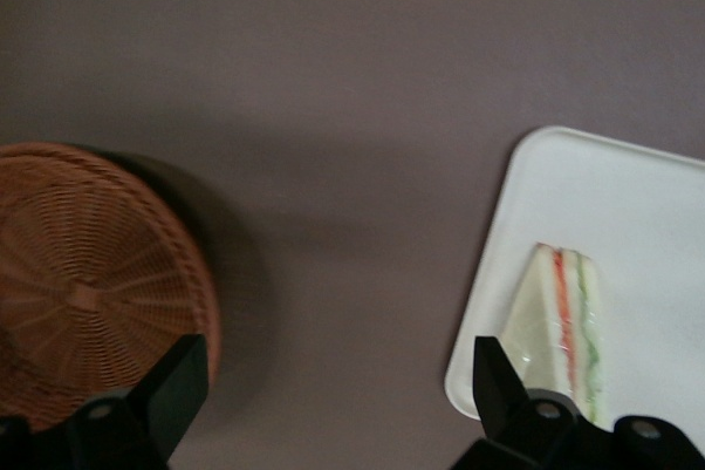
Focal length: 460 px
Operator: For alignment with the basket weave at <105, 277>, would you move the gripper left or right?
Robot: In this image, the basket weave at <105, 277> sits on the gripper's left.
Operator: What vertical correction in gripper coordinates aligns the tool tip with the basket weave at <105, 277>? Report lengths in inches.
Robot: The TCP, moving up or down in the tool frame to center on the basket weave at <105, 277>, needs to go 2.6 in down.
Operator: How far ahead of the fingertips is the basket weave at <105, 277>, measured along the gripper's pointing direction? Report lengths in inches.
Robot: The approach-axis offset between the TCP and the basket weave at <105, 277> is 9.7 in.
